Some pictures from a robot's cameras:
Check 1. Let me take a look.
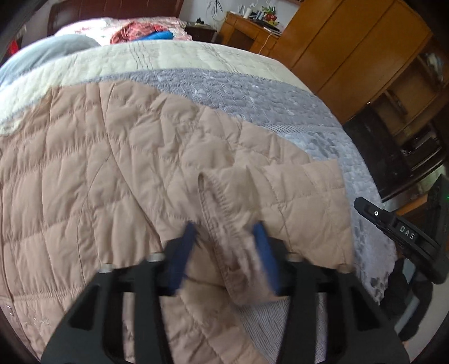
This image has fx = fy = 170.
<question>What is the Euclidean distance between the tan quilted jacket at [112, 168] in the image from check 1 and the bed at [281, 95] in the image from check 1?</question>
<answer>34.6 cm</answer>
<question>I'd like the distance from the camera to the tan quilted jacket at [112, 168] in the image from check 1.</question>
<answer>12.8 cm</answer>
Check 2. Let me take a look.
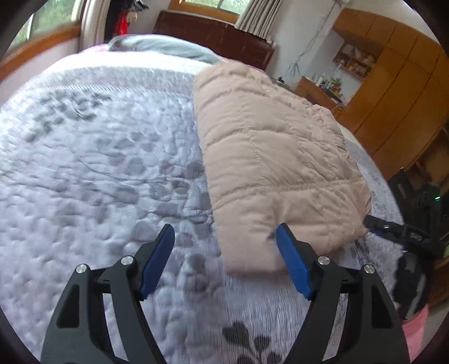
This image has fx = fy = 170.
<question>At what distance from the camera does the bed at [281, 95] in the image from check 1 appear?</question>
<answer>32.6 cm</answer>
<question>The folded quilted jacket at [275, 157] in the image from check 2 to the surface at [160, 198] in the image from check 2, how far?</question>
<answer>11.2 cm</answer>
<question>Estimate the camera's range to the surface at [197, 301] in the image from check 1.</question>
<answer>10.7 cm</answer>
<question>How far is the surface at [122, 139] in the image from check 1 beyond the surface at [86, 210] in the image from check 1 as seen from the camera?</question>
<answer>3.5 cm</answer>
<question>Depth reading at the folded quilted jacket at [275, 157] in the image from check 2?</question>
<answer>13.7 cm</answer>
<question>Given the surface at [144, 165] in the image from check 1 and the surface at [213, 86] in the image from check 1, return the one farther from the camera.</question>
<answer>the surface at [213, 86] in the image from check 1</answer>
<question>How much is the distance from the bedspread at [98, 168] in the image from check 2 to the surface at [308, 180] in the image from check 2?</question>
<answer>20.8 cm</answer>
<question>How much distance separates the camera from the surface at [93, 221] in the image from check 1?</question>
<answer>10.5 cm</answer>
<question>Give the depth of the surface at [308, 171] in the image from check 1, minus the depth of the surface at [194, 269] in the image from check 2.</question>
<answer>4.8 cm</answer>
